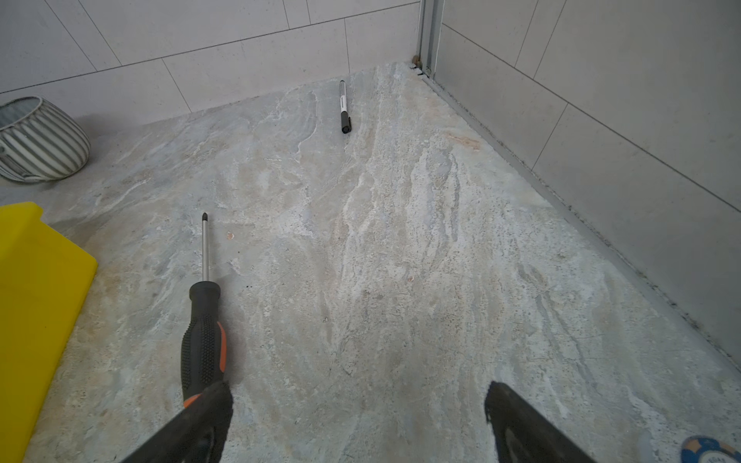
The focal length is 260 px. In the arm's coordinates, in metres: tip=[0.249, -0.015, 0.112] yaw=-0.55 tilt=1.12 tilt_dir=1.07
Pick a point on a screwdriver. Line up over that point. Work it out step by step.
Screwdriver: at (204, 340)
Going straight down, the gripper lands at: (377, 416)
Offset right in the picture ≈ -0.127 m
Offset up in the picture ≈ 0.043 m
Picture right, in the arm's axes = (cos(yaw), sin(yaw)) = (cos(-0.55), sin(-0.55)) = (0.853, -0.523)
Picture up, in the arm's axes = (-sin(yaw), cos(yaw)) = (0.523, 0.853)
Move = offset right × picture right + offset up × picture up = -0.127 × (0.853, -0.523) + 0.043 × (0.523, 0.853) = (-0.086, 0.103) m
New position = tip + move = (0.249, -0.015) + (-0.086, 0.103) = (0.163, 0.088) m
Distance to move = √((-0.086)² + 0.103²) = 0.134 m
Already lined up (within 0.02 m)? 0.134 ≥ 0.02, so no
